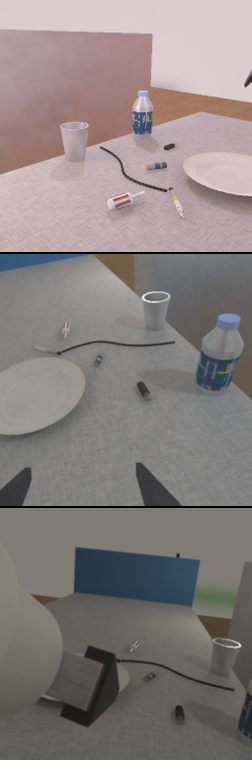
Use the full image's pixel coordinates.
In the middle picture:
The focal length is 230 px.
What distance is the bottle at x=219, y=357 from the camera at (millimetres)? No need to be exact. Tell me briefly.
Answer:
Approximately 387 mm.
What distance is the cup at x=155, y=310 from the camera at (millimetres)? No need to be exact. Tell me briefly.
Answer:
Approximately 587 mm.
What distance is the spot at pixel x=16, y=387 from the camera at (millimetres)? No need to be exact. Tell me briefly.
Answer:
Approximately 477 mm.
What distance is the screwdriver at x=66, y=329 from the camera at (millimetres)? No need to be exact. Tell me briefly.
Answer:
Approximately 631 mm.
